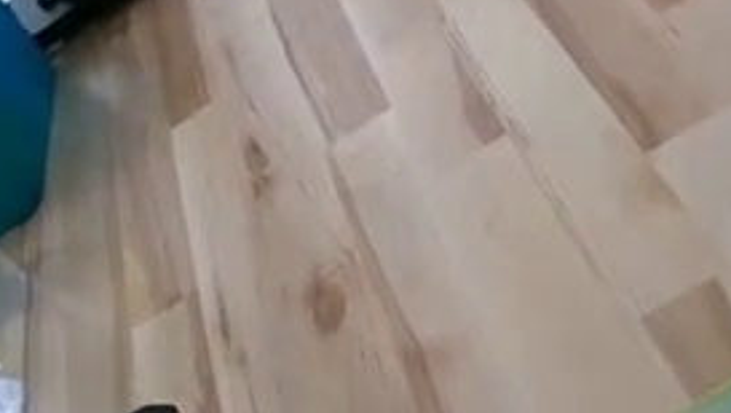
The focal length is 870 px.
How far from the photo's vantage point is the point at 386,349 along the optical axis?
37.2 centimetres

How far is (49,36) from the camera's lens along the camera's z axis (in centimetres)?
72.1

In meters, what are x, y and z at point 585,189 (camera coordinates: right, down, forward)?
(0.095, -0.007, 0.372)

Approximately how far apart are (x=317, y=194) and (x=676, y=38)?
0.191 m

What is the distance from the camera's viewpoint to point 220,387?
408 mm

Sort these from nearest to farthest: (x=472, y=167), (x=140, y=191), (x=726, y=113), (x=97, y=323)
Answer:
(x=726, y=113)
(x=472, y=167)
(x=97, y=323)
(x=140, y=191)

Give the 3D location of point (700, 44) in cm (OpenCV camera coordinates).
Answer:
(15.1, -7.3, 39.0)

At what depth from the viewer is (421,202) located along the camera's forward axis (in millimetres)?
417

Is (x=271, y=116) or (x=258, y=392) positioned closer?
(x=258, y=392)

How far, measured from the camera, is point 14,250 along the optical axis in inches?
22.74

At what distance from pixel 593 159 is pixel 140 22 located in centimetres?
42.3

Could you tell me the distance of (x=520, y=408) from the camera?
12.64 inches

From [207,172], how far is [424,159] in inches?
5.84

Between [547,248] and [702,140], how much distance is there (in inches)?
3.08

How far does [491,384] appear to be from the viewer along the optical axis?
1.099ft

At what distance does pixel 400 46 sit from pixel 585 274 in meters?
0.208

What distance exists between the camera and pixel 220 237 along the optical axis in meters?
0.479

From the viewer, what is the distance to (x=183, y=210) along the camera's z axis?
510 mm

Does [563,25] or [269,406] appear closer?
[269,406]

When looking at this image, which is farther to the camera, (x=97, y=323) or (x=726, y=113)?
(x=97, y=323)

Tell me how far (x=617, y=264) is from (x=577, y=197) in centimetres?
4.3

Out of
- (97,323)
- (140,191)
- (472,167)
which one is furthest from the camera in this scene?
(140,191)

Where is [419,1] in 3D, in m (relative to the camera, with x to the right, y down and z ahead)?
(0.032, -0.118, 0.522)
